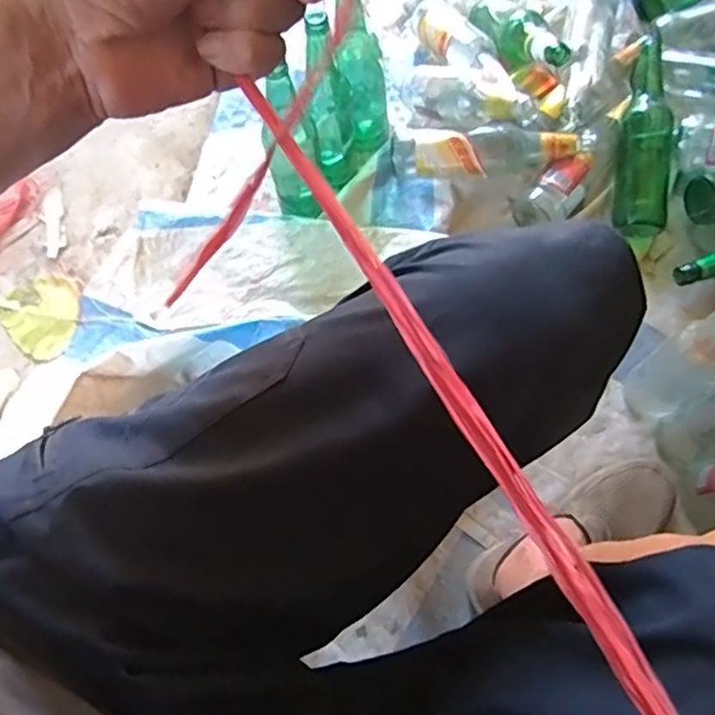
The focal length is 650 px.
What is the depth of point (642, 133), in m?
0.868
